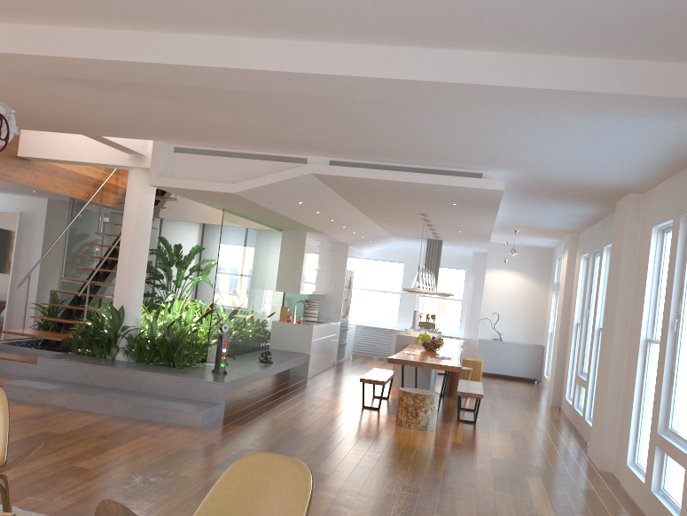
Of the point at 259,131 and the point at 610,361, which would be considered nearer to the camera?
the point at 259,131

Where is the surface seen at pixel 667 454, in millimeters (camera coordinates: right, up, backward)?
(2341, -1422, -5691)

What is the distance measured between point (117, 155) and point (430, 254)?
7.00 metres

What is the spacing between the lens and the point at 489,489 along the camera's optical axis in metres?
6.32

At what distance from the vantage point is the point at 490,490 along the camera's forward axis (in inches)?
248

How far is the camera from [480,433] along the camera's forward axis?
29.2ft

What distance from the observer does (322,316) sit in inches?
583

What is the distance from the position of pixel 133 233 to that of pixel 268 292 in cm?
342

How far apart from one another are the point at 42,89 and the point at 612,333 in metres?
5.58

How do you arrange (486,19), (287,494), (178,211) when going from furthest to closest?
(178,211) > (486,19) > (287,494)

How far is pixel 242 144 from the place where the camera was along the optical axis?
24.1ft

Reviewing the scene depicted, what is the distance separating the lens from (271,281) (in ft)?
39.9

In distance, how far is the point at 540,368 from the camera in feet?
51.5

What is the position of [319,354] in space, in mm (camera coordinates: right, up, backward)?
(-399, -1600, -13037)

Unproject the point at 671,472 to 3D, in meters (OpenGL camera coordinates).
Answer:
(2.42, -1.58, -5.81)

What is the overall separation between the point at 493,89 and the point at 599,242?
6442mm

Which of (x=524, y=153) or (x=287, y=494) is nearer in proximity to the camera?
(x=287, y=494)

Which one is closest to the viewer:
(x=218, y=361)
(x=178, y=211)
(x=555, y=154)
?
(x=555, y=154)

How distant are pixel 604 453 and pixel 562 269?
5672 mm

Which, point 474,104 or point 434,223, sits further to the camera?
point 434,223

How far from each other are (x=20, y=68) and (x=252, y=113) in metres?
1.66

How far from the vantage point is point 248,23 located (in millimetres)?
4081

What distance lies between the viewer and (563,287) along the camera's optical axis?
12.5 meters
